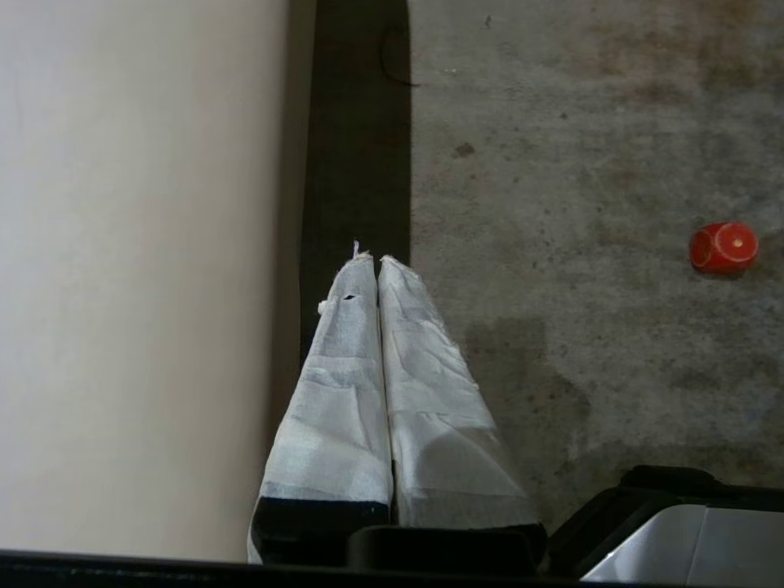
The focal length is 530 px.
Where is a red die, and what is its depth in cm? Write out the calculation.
Location: (723, 248)
Edges: (723, 223), (723, 274)
Span in the image = 274 - 223 = 51 px
Actual span: about 6.1 cm
Depth = focal length * actual span / span in the image = 530 * 6.1 / 51 = 63.4 cm
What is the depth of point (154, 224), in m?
0.22
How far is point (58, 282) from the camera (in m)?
0.21
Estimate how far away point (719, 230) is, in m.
0.61
